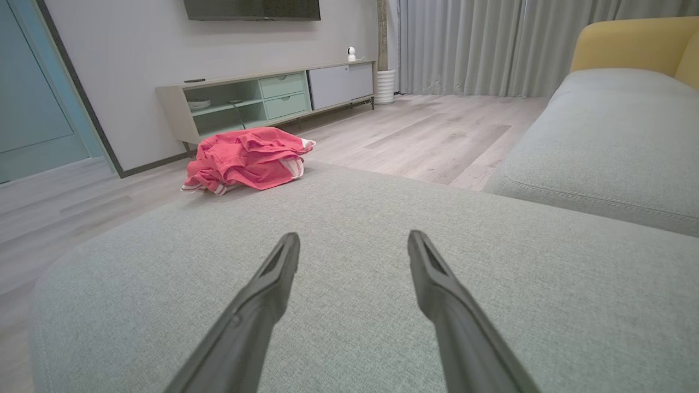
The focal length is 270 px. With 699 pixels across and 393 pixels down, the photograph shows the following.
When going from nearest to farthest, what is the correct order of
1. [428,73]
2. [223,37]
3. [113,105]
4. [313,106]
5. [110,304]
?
[110,304] → [113,105] → [223,37] → [313,106] → [428,73]

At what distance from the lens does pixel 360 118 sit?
2664mm

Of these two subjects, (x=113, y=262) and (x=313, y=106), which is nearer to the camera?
(x=113, y=262)

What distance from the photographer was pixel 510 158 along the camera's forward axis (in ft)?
1.859

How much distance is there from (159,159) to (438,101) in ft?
9.242

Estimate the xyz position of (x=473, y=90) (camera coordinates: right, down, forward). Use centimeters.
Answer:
(152.0, -157.8, 327.8)

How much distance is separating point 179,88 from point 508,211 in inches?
74.15

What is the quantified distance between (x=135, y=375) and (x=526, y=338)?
28.0cm

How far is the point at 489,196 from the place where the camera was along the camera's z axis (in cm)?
37.2

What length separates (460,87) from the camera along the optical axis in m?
3.349

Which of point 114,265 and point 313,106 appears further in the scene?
point 313,106

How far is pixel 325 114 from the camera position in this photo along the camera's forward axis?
3.050m

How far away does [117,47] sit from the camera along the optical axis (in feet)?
5.069

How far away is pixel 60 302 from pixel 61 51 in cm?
194.4

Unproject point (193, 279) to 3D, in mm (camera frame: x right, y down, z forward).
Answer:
(-158, 62, 269)

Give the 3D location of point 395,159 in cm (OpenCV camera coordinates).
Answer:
(26.7, -34.9, 158.9)

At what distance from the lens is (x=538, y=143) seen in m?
0.582

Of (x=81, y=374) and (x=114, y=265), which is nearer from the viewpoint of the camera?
(x=81, y=374)

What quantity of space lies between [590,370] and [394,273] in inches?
5.48

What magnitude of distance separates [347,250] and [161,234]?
26.6cm

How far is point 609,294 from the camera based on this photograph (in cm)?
19.2

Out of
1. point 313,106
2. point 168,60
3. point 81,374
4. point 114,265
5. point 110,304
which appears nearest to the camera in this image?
point 81,374

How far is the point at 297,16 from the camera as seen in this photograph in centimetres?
227.1
